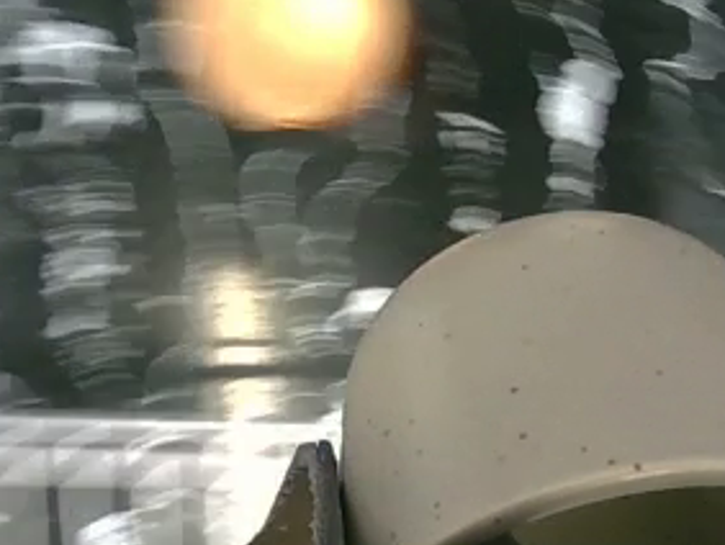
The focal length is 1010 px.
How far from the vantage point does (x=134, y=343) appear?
38.5 centimetres

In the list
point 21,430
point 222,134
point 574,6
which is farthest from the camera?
point 21,430

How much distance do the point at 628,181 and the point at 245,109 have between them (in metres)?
0.13

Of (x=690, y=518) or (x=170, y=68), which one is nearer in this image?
(x=690, y=518)

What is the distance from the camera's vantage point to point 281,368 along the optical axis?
37.5 centimetres

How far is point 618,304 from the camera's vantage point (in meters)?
0.11

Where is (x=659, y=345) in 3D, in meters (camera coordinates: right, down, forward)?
(0.031, 0.008, 0.105)

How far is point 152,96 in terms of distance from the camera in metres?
0.37

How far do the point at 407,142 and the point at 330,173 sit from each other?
0.098 feet

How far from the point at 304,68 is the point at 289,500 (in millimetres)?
206

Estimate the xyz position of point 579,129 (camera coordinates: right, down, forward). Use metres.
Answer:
(0.074, -0.048, 0.345)

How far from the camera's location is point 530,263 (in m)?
0.12

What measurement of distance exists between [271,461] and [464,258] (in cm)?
26.7

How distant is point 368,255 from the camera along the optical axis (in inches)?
14.33

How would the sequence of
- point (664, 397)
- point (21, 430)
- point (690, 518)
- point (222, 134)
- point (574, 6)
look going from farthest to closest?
point (21, 430), point (222, 134), point (574, 6), point (690, 518), point (664, 397)

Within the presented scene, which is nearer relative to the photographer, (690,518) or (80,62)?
(690,518)

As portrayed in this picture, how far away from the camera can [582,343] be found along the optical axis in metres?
0.11

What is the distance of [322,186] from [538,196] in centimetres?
7.7

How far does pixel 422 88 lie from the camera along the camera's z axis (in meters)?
0.35

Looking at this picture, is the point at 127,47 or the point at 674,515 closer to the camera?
the point at 674,515

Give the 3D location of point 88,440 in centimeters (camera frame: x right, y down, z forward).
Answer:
(-10.6, 6.6, 39.3)

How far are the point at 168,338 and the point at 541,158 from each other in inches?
6.01

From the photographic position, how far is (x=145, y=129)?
0.38 metres
